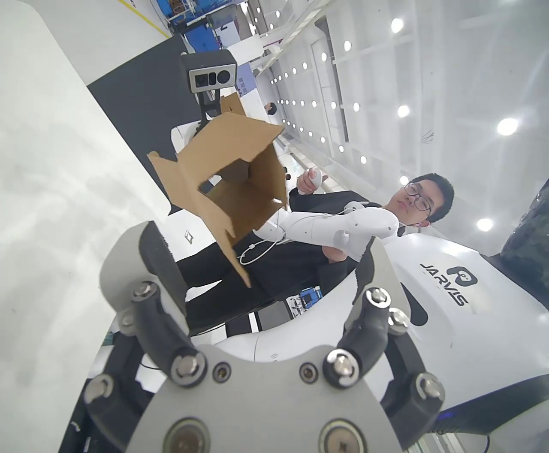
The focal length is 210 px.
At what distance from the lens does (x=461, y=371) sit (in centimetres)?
20.9

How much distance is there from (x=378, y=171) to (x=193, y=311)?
6.562 m

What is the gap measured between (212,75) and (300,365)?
0.309m

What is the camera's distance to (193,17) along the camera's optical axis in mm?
4622

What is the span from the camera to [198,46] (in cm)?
500.1

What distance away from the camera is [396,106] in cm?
463.0

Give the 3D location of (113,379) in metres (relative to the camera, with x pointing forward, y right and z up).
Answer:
(0.061, -0.049, -0.048)

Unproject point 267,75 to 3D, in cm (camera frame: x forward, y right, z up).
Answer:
(682.1, -0.9, 523.5)

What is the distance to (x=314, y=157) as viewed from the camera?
282.90 inches

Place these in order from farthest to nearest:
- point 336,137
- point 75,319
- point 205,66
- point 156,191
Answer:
1. point 336,137
2. point 156,191
3. point 75,319
4. point 205,66

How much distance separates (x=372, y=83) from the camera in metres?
4.833

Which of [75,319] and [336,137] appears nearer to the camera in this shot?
[75,319]

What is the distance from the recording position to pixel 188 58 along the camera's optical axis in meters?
0.237

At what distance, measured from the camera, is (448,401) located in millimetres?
215

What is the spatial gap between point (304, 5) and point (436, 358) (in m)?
7.613

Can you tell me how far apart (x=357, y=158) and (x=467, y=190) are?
3.118 m

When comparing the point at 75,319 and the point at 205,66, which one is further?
the point at 75,319

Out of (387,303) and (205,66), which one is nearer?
(387,303)

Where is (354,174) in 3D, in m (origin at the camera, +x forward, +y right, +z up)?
(6.662, 2.837, 1.782)

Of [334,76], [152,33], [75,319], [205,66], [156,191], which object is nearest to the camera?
[205,66]

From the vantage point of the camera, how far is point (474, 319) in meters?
0.219

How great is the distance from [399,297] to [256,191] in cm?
18.1

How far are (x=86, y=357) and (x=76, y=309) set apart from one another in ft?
0.245
